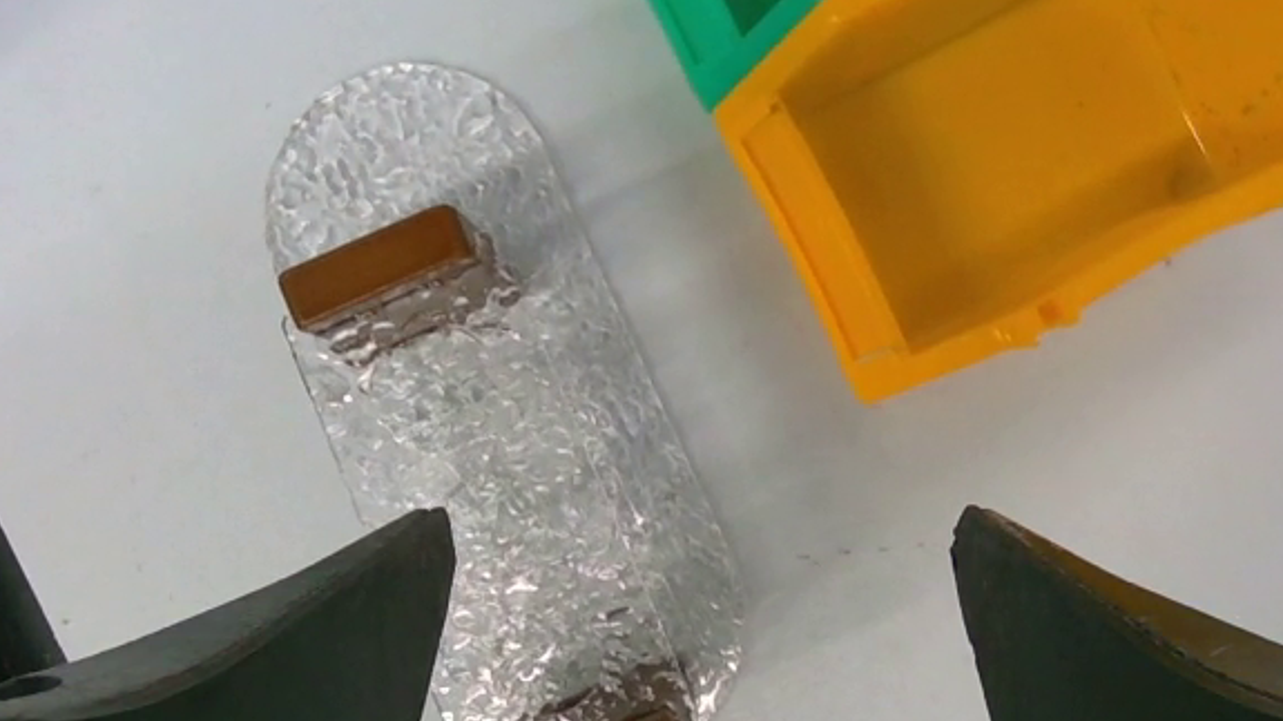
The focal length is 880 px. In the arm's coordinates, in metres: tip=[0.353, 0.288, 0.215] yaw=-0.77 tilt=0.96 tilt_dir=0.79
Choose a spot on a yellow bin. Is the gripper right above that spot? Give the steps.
Yellow bin: at (1103, 74)
Spot straight below the gripper: (708, 505)
Gap right in the image ≈ 0.160 m
Gap up in the image ≈ 0.170 m
Image right, in the arm's axes = (cos(yaw), sin(yaw)) = (cos(-0.77), sin(-0.77)) = (0.718, -0.696)
Image up, in the arm's axes = (-sin(yaw), cos(yaw)) = (0.696, 0.718)
Move = gap right * image right + gap up * image up = 0.160 * (0.718, -0.696) + 0.170 * (0.696, 0.718) = (0.233, 0.011) m
New position = tip + move = (0.353, 0.288) + (0.233, 0.011) = (0.586, 0.299) m
Length of the move = sqrt(0.233^2 + 0.011^2) = 0.233 m
Lined up (within 0.02 m)? 0.233 >= 0.02, so no
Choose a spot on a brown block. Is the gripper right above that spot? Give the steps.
Brown block: at (418, 248)
Spot straight below the gripper: (708, 505)
Gap right in the image ≈ -0.089 m
Gap up in the image ≈ 0.081 m
Image right, in the arm's axes = (cos(yaw), sin(yaw)) = (cos(-0.77), sin(-0.77)) = (0.718, -0.696)
Image up, in the arm's axes = (-sin(yaw), cos(yaw)) = (0.696, 0.718)
Move = gap right * image right + gap up * image up = -0.089 * (0.718, -0.696) + 0.081 * (0.696, 0.718) = (-0.008, 0.120) m
New position = tip + move = (0.353, 0.288) + (-0.008, 0.120) = (0.345, 0.408) m
Length of the move = sqrt((-0.008)^2 + 0.120^2) = 0.120 m
Lined up (within 0.02 m)? 0.120 >= 0.02, so no
